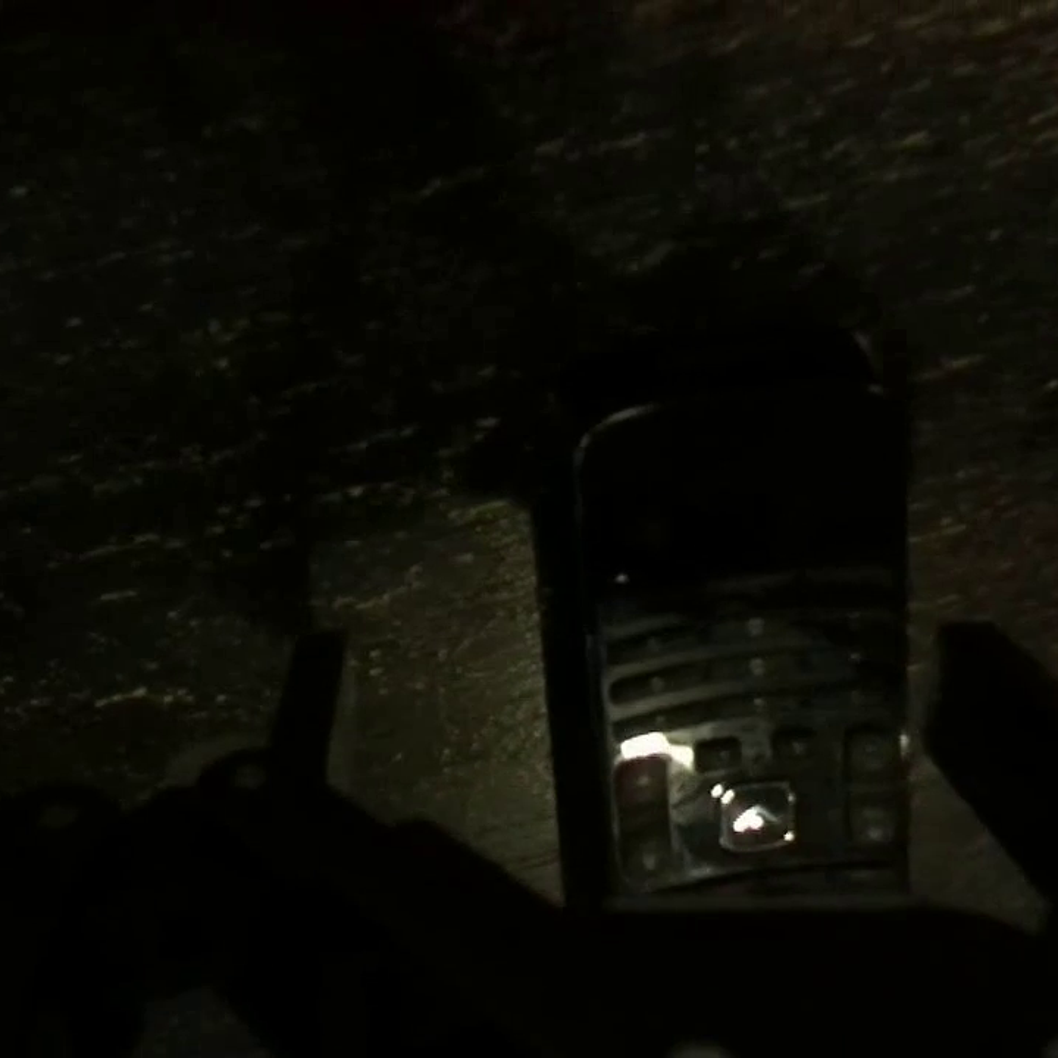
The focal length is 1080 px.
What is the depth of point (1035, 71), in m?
0.167
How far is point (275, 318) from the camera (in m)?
0.167
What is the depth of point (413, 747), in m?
0.188
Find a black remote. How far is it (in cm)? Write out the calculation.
Position in the image: (726, 560)
Edge pixels: (550, 645), (903, 630)
Apparent span = √((903 − 550)² + (645 − 630)²) = 353 px
Physical span ≈ 5.3 cm
Distance = focal length × physical span ÷ apparent span = 1080 × 5.3 ÷ 353 = 16.2 cm
